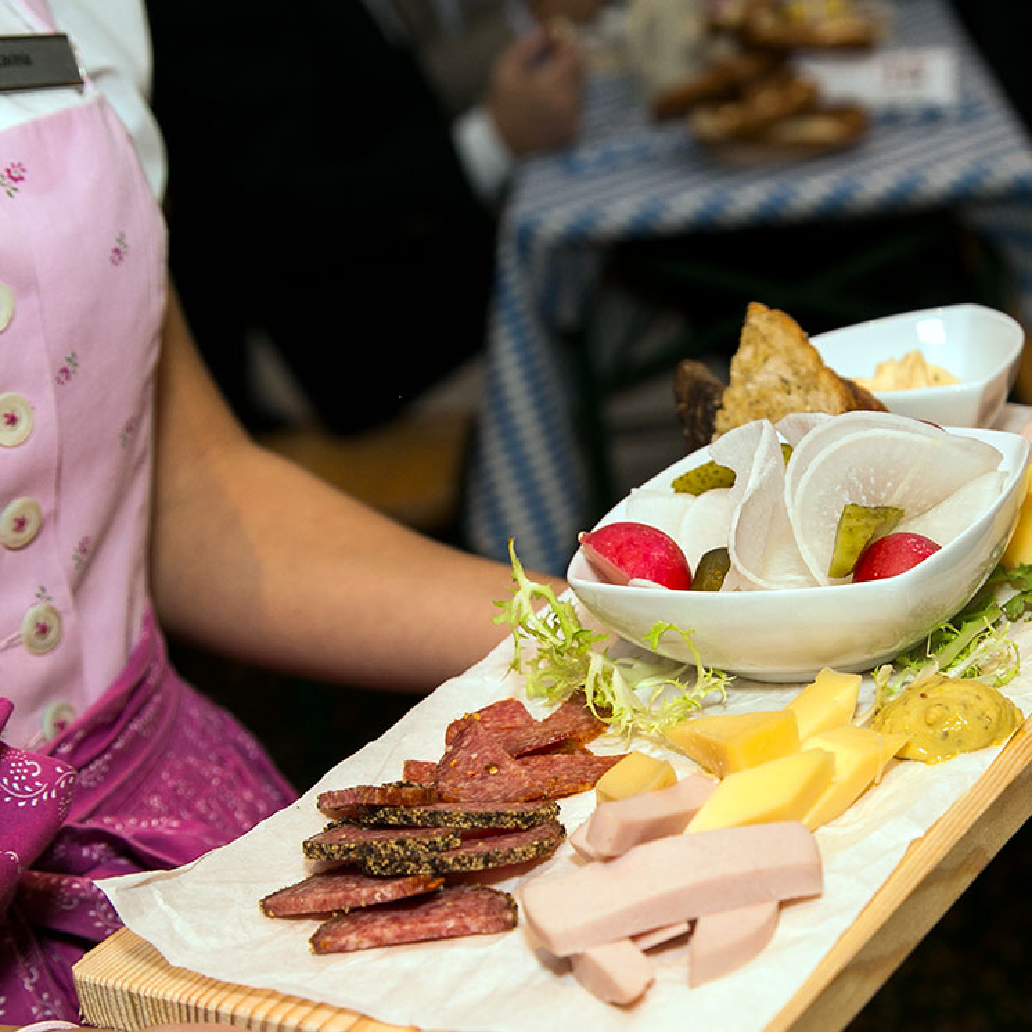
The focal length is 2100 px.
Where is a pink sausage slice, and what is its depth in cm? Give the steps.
Pixel: (672, 883)
Endpoints: (525, 916), (816, 849)
Apparent size = sqrt((816 - 525)^2 + (916 - 849)^2) = 299 px
Real size: about 9.4 cm
Distance from the camera = focal length * real size / apparent size = 2100 * 9.4 / 299 = 66.0 cm
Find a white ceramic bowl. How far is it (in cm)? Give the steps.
Pixel: (812, 611)
Endpoints: (621, 636), (999, 557)
Apparent size = sqrt((999 - 621)^2 + (636 - 557)^2) = 386 px
Real size: about 14.0 cm
Distance from the camera = focal length * real size / apparent size = 2100 * 14.0 / 386 = 76.2 cm
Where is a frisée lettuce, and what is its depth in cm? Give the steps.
Pixel: (594, 664)
Endpoints: (495, 603), (697, 708)
Apparent size = sqrt((697 - 495)^2 + (708 - 603)^2) = 228 px
Real size: about 8.8 cm
Distance from the camera = focal length * real size / apparent size = 2100 * 8.8 / 228 = 81.1 cm
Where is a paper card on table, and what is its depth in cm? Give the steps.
Pixel: (888, 78)
Endpoints: (798, 68), (959, 82)
Apparent size = sqrt((959 - 798)^2 + (82 - 68)^2) = 162 px
Real size: about 15.5 cm
Distance from the camera = focal length * real size / apparent size = 2100 * 15.5 / 162 = 200.9 cm
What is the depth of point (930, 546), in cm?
76.0
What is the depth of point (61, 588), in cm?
88.8
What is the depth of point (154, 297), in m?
0.934
